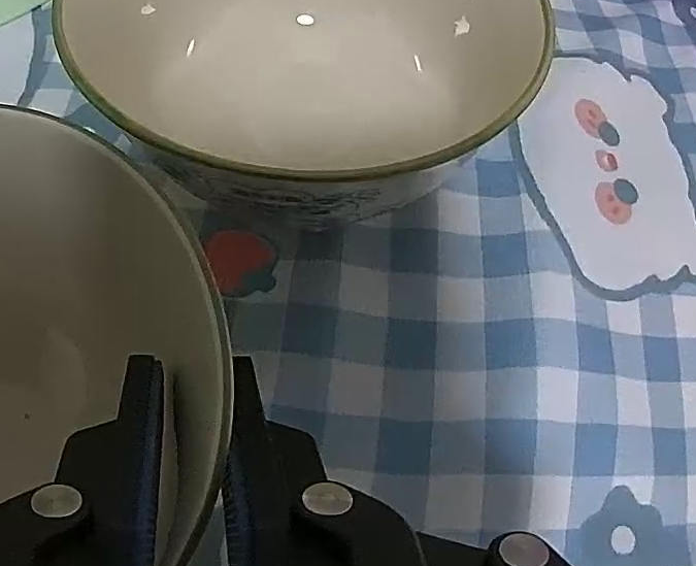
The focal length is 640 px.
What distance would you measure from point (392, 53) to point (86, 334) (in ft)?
0.392

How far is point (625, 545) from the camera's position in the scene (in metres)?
0.158

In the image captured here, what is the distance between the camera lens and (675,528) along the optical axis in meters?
0.161

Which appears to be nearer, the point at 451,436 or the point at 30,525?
the point at 30,525

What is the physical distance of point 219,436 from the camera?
97 mm

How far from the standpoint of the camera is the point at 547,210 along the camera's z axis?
0.656 feet

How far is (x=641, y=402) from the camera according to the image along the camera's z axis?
0.177 meters

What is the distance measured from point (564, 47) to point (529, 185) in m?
0.075

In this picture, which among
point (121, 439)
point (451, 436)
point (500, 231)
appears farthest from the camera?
point (500, 231)

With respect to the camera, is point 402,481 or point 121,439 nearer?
point 121,439

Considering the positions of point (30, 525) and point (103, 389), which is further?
point (103, 389)

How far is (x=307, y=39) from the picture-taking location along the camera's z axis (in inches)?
7.26

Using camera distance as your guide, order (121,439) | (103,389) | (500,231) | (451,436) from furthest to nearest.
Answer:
(500,231)
(451,436)
(103,389)
(121,439)

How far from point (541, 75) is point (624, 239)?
0.291 ft

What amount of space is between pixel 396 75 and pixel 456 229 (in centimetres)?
5.0

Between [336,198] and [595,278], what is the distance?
0.345ft

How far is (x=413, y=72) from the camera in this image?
181 millimetres

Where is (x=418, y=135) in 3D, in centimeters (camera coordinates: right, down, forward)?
(2.1, -4.0, 17.5)

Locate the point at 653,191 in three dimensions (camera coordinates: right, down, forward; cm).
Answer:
(11.3, -2.9, 21.1)

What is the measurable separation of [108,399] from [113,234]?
0.043m

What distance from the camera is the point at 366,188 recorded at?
12.3 centimetres

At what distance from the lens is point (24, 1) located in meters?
0.220

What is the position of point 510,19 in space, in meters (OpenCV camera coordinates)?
(0.045, -0.066, 0.152)
